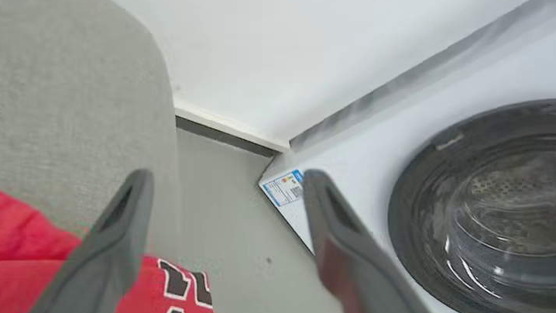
Of the white washing machine located at (543,217) and point (17,208), is the latter farther from the camera? Return a boolean.
Answer: false
Quick one: depth of point (217,19)? A rough figure will do.
Answer: From where the picture was taken, point (217,19) is about 622 mm away.
Of point (125,212) and point (511,237), which has the smaller depth?
Answer: Of the two, point (125,212) and point (511,237), the one nearest the camera is point (125,212).
what depth is point (85,12) at
A rough figure will do.
Answer: The estimated depth of point (85,12) from the camera is 292 mm.
Depth of point (343,119) from the viewer? A rough figure will do.
Answer: Looking through the camera, point (343,119) is about 864 mm away.
Point (63,169) is how far from the camera? A rough figure will do.
Answer: The estimated depth of point (63,169) from the camera is 221 mm.
Work out how far the white washing machine located at (543,217) is from point (85,12). A rough figure will do.
Answer: The white washing machine located at (543,217) and point (85,12) are 810 mm apart.
What's the length of the vector from point (17,208) to point (343,119)? A rough figure will do.
Answer: A string stretched from point (17,208) to point (343,119) would measure 750 mm.
